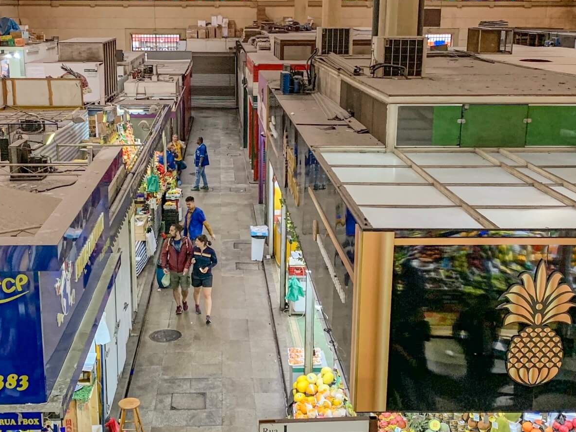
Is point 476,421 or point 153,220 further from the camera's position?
point 153,220

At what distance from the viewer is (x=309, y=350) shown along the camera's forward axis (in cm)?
772

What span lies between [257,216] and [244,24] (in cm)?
1923

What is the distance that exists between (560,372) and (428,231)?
1186 millimetres

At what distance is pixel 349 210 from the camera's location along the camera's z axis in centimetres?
502

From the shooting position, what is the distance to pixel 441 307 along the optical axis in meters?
4.59

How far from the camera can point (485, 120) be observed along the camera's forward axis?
7.46m

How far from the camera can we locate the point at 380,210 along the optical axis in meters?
5.07

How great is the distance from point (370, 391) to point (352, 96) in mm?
5472

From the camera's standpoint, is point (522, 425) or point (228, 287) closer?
point (522, 425)

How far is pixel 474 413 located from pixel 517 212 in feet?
6.05

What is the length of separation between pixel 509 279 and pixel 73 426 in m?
3.55

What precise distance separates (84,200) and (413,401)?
2344mm

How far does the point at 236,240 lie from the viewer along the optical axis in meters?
14.2

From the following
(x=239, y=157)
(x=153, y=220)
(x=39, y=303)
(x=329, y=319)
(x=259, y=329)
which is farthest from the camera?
(x=239, y=157)

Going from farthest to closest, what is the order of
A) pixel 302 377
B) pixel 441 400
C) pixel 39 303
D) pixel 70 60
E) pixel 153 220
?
pixel 70 60 → pixel 153 220 → pixel 302 377 → pixel 441 400 → pixel 39 303

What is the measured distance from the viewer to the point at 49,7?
3181 cm

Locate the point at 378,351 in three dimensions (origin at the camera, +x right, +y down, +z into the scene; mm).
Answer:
(536, 803, 4642)

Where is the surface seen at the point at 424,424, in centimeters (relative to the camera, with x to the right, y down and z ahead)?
(110, 169, 634)

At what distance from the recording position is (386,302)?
180 inches

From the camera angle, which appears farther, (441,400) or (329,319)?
(329,319)

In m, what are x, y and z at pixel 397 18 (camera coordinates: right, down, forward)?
(1.79, -3.25, 12.84)

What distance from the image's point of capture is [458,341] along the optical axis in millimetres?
4661
